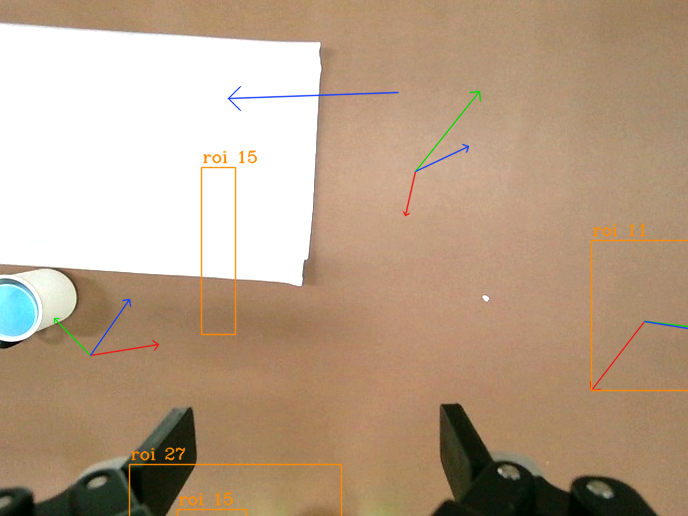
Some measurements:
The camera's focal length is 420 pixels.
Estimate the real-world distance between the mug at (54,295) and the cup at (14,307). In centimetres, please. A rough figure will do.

Approximately 5 centimetres

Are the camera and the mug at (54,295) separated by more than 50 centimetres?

Yes

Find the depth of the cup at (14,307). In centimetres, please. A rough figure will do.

Approximately 56 centimetres

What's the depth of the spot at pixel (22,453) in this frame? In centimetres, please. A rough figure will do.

Approximately 70 centimetres

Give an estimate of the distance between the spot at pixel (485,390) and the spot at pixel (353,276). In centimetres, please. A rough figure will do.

Approximately 28 centimetres

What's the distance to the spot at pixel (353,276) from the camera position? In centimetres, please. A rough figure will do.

Approximately 64 centimetres

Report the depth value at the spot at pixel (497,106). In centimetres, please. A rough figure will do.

Approximately 60 centimetres

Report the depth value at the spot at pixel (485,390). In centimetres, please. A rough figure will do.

Approximately 66 centimetres

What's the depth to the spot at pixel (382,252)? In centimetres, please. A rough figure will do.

Approximately 63 centimetres

